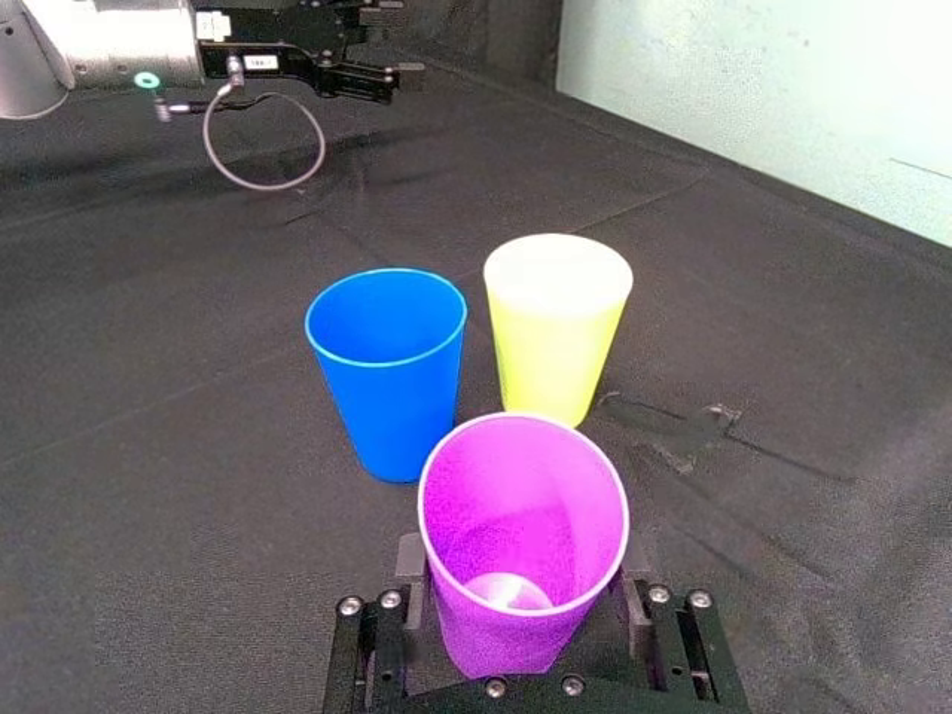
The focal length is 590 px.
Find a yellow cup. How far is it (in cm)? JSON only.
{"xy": [557, 289], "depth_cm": 25.1}
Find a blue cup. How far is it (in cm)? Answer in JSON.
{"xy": [384, 327], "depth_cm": 27.0}
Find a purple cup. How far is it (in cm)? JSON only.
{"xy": [524, 505], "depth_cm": 18.9}
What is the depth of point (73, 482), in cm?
27.2
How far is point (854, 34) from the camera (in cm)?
64.7
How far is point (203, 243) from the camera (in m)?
0.43
